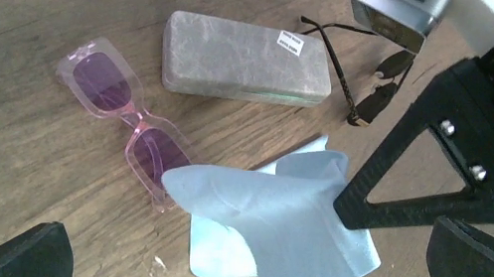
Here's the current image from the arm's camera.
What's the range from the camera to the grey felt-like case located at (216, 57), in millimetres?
The grey felt-like case located at (216, 57) sits about 339 mm away.
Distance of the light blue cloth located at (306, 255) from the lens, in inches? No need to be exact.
Maybe 8 in.
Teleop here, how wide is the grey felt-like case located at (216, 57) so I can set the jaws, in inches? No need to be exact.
Around 3 in, I'd say.
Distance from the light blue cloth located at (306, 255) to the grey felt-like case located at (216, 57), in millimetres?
Roughly 194 mm in a straight line.
